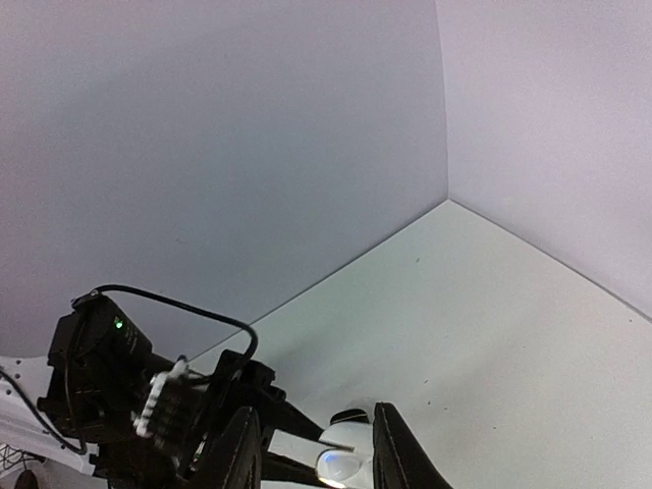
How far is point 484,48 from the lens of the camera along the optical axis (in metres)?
0.496

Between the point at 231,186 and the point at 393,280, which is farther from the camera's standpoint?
the point at 393,280

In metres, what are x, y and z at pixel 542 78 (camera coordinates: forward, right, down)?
(0.438, 0.357, -0.266)

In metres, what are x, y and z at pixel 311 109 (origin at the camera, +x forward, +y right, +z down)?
(0.504, -0.012, -0.206)

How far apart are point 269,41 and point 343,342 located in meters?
0.476

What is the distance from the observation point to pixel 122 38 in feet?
1.045

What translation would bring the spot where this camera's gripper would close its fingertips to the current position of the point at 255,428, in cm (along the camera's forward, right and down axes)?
(-0.1, -1.8, 0.2)

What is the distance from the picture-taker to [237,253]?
553 mm

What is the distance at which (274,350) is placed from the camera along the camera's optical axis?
0.584 m

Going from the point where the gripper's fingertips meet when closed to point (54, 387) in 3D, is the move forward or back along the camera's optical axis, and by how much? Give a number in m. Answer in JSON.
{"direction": "forward", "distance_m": 0.143}

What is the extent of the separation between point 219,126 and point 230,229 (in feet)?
0.525

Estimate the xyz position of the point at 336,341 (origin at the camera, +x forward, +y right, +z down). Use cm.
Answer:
(57.2, 3.0, 16.2)

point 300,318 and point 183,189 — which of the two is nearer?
point 183,189

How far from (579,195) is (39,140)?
80.8 cm

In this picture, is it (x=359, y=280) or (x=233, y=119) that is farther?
(x=359, y=280)

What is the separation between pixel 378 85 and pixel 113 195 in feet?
1.466

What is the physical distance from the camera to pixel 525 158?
0.557 metres

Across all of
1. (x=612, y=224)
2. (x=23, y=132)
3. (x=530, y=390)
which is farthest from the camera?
(x=612, y=224)

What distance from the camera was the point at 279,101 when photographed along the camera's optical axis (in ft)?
1.548

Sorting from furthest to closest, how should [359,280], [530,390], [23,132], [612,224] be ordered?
[359,280], [612,224], [530,390], [23,132]

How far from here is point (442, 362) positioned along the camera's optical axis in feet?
1.629

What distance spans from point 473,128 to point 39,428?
0.830 m

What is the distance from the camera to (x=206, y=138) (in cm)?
44.1

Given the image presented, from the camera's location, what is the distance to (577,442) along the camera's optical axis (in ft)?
1.103

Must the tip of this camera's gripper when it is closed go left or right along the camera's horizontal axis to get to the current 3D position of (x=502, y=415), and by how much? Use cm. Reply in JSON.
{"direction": "right", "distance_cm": 25.9}

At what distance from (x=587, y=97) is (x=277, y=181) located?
0.504 m

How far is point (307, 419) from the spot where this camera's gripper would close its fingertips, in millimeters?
165
